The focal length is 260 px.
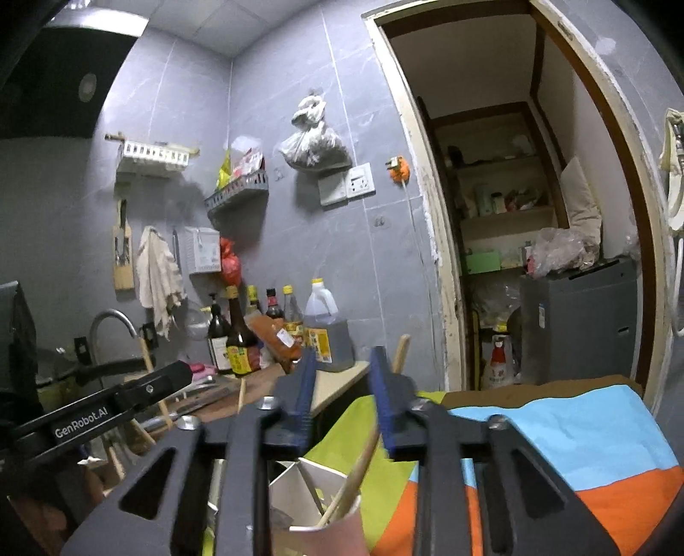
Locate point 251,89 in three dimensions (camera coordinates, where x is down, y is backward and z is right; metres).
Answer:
(-0.897, -0.905, -0.404)

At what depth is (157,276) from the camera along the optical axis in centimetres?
67.0

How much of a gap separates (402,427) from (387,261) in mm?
632

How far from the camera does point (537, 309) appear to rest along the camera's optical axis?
89.1 centimetres

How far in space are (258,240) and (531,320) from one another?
1.249 meters

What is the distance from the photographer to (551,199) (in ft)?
4.367

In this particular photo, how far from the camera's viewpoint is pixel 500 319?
1.590m

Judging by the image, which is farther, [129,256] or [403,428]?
[129,256]

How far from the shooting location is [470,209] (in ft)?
5.502

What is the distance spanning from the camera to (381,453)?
0.949 ft

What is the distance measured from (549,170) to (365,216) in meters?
1.609

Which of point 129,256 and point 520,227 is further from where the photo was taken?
point 520,227

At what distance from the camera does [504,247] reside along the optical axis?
1607mm

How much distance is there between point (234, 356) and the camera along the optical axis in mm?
697

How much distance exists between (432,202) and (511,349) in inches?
49.80

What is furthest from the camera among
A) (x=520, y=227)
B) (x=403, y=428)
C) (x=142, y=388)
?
(x=520, y=227)

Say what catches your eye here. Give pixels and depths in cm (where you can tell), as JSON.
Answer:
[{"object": "pink cup", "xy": [338, 535]}, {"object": "wooden stick", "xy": [357, 471], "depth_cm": 11.4}]

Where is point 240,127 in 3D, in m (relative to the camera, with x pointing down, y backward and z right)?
(-0.691, -0.940, -0.431)
